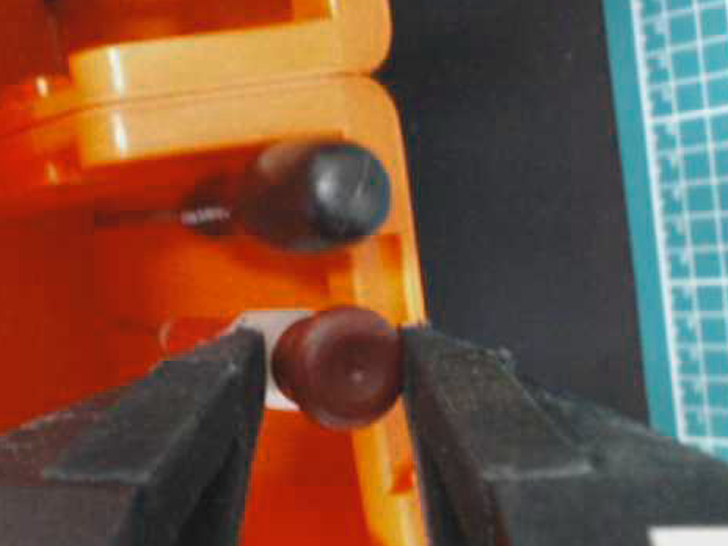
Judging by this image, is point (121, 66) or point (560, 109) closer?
point (121, 66)

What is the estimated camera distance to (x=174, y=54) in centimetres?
17.5

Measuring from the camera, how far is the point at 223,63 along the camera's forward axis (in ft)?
0.581

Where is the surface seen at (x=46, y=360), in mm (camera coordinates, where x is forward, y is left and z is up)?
(307, 98, -27)

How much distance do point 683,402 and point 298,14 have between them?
0.640ft

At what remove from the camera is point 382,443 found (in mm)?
194

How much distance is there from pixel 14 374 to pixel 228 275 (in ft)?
0.265

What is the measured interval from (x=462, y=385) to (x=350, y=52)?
0.090 metres

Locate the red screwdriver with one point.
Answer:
(336,366)

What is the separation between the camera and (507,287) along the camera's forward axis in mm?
364

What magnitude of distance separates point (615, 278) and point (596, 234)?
16 mm

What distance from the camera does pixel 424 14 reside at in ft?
1.227

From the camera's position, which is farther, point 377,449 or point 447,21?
point 447,21

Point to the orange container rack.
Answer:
[231, 76]

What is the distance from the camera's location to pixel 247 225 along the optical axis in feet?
0.594

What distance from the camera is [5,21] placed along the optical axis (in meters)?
0.291

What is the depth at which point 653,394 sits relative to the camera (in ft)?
1.070

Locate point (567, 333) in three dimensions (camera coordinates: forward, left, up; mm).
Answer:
(348, -71, -21)
